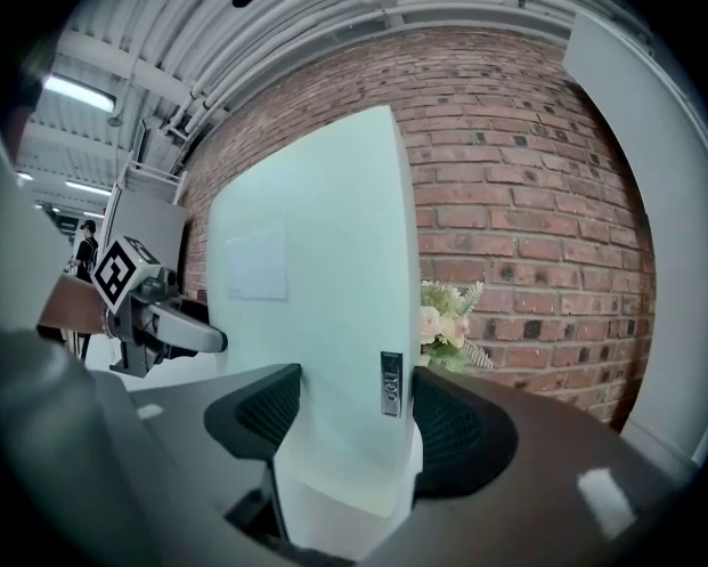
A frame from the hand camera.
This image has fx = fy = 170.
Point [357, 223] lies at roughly seventy-seven millimetres from the camera.
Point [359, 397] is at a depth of eighty millimetres.
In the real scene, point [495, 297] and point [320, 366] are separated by three hundred sixty-two millimetres, point to point.
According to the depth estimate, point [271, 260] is ninety-nine millimetres from the camera.
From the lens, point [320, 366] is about ninety-one millimetres away.
